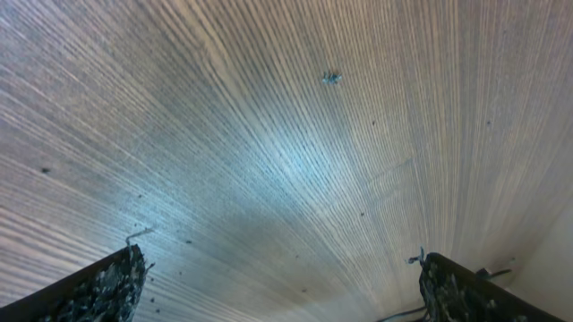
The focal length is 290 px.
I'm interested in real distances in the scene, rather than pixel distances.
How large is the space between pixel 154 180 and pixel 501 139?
30.8cm

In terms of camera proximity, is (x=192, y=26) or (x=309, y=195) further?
(x=309, y=195)

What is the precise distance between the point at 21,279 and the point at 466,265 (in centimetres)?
63.1

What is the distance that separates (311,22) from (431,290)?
0.403 feet

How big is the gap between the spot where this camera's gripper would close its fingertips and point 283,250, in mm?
179

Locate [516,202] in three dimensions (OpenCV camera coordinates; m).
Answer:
(0.326, 0.058, 0.409)

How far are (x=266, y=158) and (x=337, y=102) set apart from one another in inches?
2.23

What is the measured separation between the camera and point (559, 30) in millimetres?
206

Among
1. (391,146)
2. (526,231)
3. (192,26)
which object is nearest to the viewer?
(192,26)

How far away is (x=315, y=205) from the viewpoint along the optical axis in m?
0.239

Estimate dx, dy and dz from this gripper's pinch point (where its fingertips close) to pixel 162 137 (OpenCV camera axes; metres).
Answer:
(-0.064, -0.047, 0.056)

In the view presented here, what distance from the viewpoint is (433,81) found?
19.5 cm

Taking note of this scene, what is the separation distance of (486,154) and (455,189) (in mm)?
48

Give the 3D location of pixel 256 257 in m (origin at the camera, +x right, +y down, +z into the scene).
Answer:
(-0.027, 0.085, 0.259)

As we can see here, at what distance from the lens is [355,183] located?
240 millimetres

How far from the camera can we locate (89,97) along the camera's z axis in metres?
0.126

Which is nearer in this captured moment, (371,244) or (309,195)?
(309,195)

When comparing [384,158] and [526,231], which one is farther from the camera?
[526,231]

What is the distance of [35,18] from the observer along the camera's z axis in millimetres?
103

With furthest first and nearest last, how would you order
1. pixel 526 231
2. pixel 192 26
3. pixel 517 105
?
1. pixel 526 231
2. pixel 517 105
3. pixel 192 26

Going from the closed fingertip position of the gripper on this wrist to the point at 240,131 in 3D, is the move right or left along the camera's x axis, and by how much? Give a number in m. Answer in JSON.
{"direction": "left", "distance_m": 0.026}

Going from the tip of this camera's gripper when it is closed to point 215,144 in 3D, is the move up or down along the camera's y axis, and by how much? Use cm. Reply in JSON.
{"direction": "up", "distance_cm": 4.4}

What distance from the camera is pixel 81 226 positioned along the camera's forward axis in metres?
0.170

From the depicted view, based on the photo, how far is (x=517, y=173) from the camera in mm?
346

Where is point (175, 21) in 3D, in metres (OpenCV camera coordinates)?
(-0.046, -0.058, 0.119)

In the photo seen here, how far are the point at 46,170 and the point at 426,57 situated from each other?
21.9cm

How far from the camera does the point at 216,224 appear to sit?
8.30 inches
